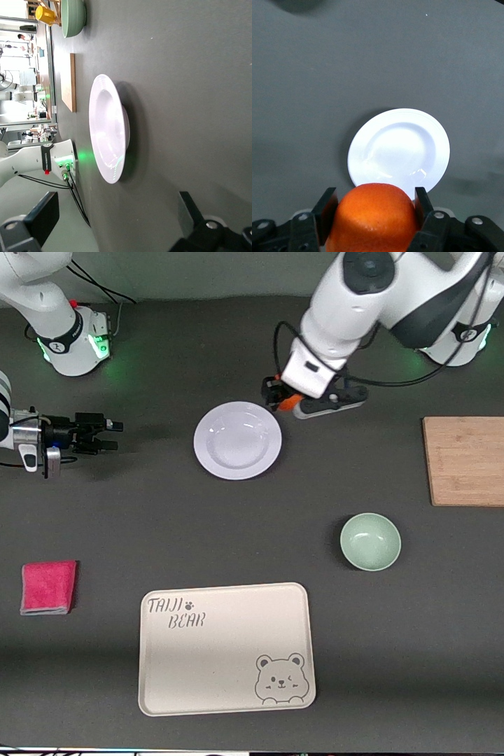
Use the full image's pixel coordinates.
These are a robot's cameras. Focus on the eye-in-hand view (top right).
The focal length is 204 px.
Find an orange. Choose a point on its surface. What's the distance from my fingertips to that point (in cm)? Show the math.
Where the fingertips would meet: at (377, 205), depth ≈ 16.4 cm
Orange: at (375, 217), depth ≈ 12.3 cm
Ahead = object depth - fingertip depth = 12.3 - 16.4 = -4.1 cm
Right of the fingertips ≈ 0.2 cm
Down from the fingertips ≈ -0.8 cm
Distance = √(ahead² + right² + down²) = √((-4.1)² + 0.2² + (-0.8)²) = 4.2 cm
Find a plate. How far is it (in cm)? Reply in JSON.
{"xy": [398, 149], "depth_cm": 45.4}
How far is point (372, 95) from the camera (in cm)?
41.5
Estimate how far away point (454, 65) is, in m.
0.431
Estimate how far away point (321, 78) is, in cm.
38.6
